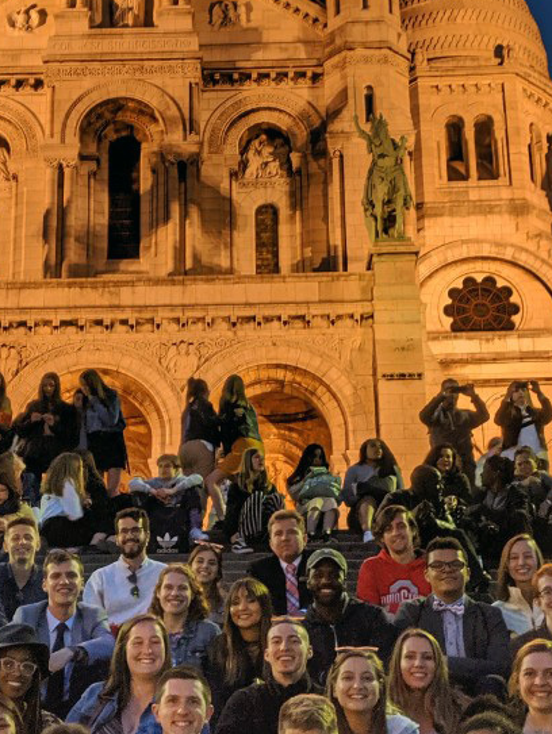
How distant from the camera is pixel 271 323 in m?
24.0

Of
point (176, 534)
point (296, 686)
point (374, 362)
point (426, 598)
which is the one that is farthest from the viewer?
point (374, 362)

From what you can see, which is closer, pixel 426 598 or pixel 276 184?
pixel 426 598

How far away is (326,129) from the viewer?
91.8 feet

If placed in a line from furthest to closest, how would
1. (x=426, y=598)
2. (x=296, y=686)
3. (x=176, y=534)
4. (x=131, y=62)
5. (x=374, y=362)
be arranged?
(x=131, y=62) > (x=374, y=362) > (x=176, y=534) > (x=426, y=598) > (x=296, y=686)

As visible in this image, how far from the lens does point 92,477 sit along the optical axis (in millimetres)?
13904

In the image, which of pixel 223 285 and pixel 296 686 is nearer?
pixel 296 686

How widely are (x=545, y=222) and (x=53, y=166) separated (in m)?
14.6

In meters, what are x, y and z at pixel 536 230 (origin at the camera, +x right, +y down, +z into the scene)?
(6.79, -3.56, 36.01)

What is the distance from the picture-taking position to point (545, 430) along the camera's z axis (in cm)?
2776

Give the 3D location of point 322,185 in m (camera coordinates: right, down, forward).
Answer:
(0.94, -3.67, 27.84)

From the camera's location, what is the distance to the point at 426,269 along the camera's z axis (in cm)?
3467

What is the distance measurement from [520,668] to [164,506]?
7669 millimetres

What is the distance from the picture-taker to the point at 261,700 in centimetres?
631

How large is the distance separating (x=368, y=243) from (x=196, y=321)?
409cm

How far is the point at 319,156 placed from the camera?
28096 millimetres

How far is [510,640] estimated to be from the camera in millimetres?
7598

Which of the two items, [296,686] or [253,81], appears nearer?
[296,686]

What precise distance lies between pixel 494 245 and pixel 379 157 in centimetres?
1144

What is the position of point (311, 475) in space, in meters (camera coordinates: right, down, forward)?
(0.37, 1.13, 14.28)

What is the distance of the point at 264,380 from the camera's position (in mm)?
24258

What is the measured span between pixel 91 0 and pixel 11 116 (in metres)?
3.10

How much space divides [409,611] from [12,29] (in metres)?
24.0
